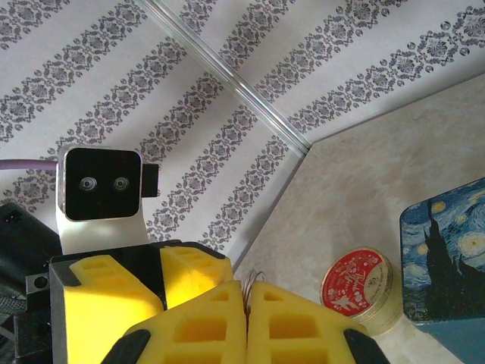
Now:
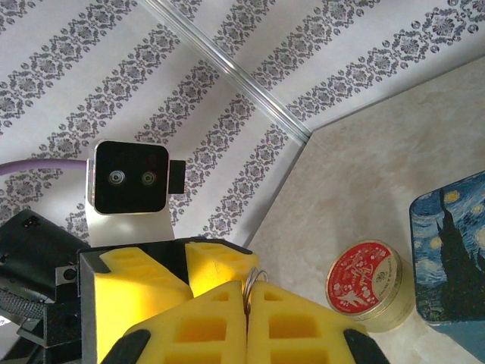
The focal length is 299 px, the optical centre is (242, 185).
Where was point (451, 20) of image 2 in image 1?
[444, 43]
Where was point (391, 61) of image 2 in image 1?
[388, 79]
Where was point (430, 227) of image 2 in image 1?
[418, 234]
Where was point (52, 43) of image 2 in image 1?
[65, 52]
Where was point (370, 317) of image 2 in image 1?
[361, 320]
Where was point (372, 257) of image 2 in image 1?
[365, 264]
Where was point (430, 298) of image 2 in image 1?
[416, 300]
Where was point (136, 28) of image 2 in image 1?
[145, 40]
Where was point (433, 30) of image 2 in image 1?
[428, 51]
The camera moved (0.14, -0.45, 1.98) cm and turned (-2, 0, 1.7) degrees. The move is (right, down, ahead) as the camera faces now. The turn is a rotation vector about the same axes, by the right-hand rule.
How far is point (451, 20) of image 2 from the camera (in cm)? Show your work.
In image 1: (444, 43)
Lens distortion: small
Corrected for the turn = (444, 43) rotated by (2, 0, -1.7) degrees = (443, 24)
Disparity in x = 443 − 451 = -8 px, too small to triangulate
Depth by eye ≈ 46.8 cm
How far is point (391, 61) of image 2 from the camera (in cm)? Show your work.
In image 1: (388, 79)
Lens distortion: small
Corrected for the turn = (388, 79) rotated by (2, 0, -1.7) degrees = (387, 63)
Disparity in x = 387 − 391 = -4 px, too small to triangulate
Depth by eye ≈ 57.6 cm
